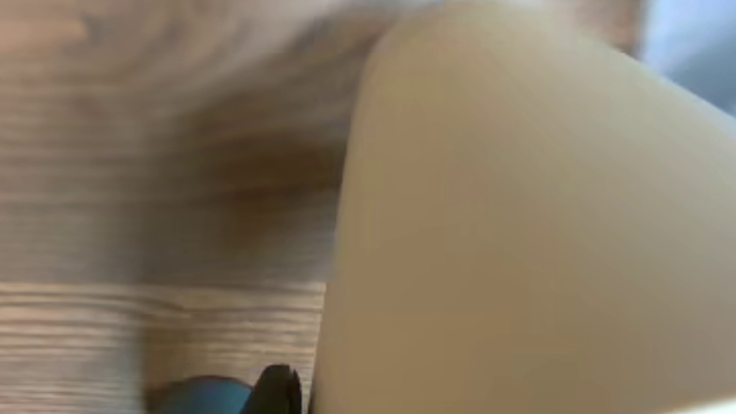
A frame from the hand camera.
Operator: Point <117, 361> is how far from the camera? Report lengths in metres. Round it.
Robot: About 0.32 metres.
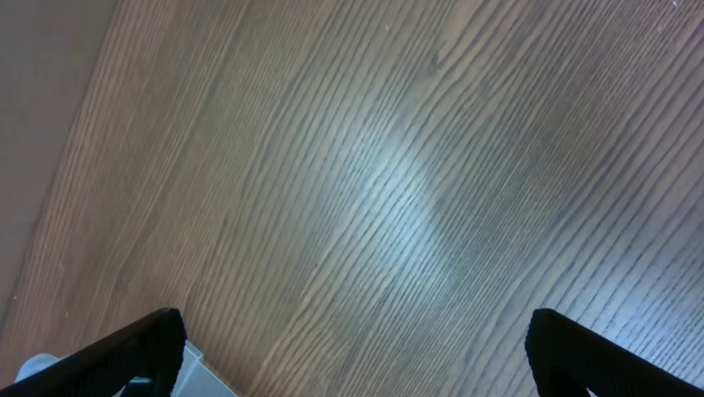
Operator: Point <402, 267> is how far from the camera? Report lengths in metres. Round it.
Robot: About 0.35 metres.
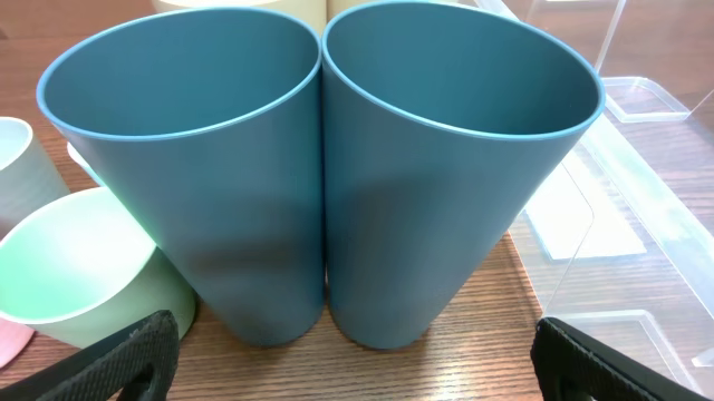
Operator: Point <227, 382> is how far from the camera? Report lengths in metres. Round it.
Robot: About 0.21 metres.
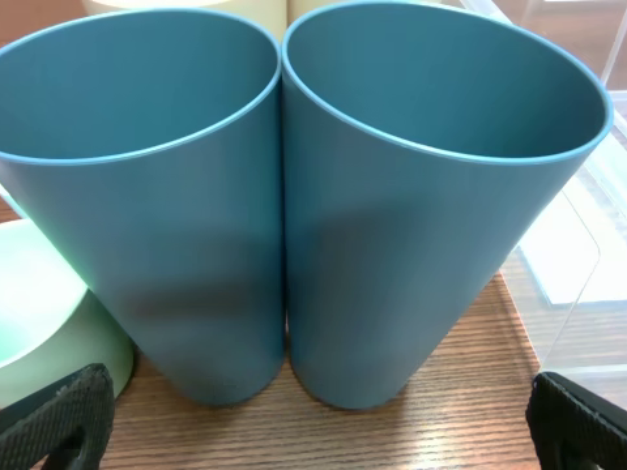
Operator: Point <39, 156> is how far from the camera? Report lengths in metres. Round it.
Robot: About 0.14 metres.
